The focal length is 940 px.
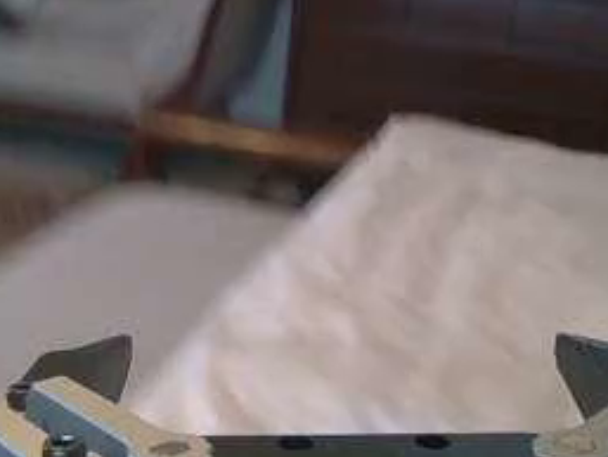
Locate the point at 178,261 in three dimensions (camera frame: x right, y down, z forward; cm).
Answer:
(-19.4, 4.9, 146.1)

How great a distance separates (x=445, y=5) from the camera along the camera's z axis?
3086 millimetres

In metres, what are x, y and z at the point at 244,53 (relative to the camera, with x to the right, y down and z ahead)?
(-0.213, -0.638, 3.349)

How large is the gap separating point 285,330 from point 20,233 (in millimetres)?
2027

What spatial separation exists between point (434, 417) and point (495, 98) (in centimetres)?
254.5

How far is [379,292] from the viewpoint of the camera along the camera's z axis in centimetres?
97.9

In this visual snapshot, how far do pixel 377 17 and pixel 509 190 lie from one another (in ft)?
6.18

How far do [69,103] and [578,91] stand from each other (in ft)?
5.64

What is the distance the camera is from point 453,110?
10.475ft

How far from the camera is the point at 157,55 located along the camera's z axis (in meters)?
3.20

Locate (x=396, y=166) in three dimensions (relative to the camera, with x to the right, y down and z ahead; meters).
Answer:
(0.145, -0.099, 1.464)

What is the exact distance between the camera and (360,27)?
10.388 feet

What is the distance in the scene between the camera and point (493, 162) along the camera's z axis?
1528 mm

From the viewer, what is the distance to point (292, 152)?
1845 mm

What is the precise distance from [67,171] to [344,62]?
3.483ft

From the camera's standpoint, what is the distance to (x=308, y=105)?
3.29m

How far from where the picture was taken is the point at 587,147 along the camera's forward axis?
3127 millimetres
